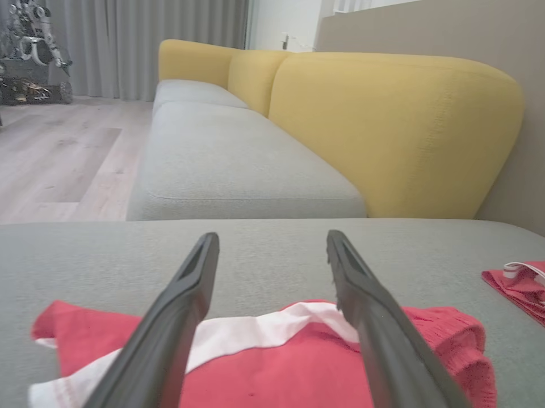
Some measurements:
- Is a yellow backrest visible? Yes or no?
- Yes
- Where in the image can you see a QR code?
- I don't see any QR code in this image.
